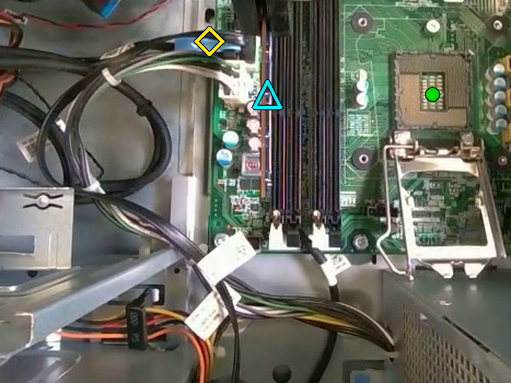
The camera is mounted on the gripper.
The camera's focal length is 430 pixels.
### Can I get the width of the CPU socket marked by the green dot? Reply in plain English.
The CPU socket marked by the green dot: about 3.9 cm.

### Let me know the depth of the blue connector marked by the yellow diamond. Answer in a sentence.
It's 21.5 cm away.

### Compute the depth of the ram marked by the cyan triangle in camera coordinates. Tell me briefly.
Roughly 21.8 cm.

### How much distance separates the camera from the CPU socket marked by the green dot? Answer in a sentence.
Its depth is about 23.1 cm.

